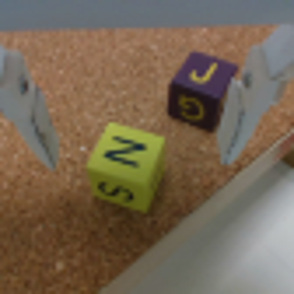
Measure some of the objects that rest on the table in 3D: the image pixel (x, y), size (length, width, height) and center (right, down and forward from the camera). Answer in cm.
1. yellow-green letter cube: [127, 166]; [3.7, 3.4, 3.4]; [-1.1, 1.4, 21.7] cm
2. purple letter cube: [201, 82]; [3.7, 3.7, 3.5]; [3.9, -3.8, 25.7] cm

